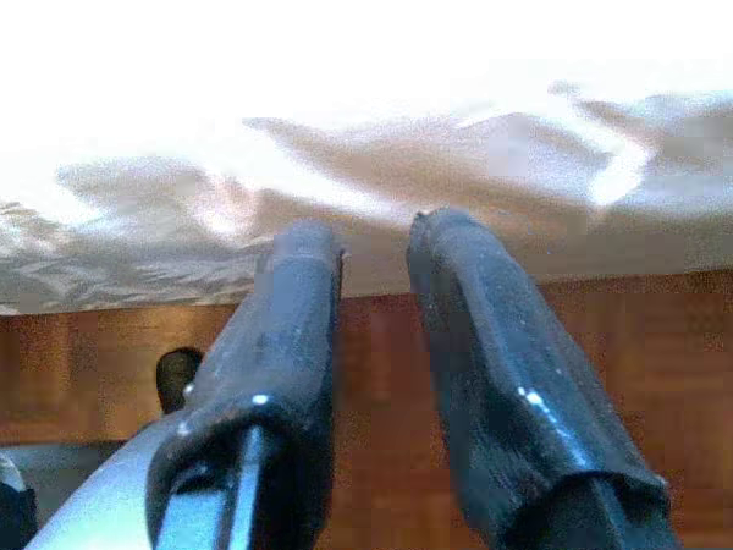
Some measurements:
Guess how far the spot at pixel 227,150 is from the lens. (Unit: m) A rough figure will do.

0.24 m

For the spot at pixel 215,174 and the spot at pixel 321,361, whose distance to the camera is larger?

the spot at pixel 215,174

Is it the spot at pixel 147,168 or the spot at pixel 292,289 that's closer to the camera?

the spot at pixel 292,289

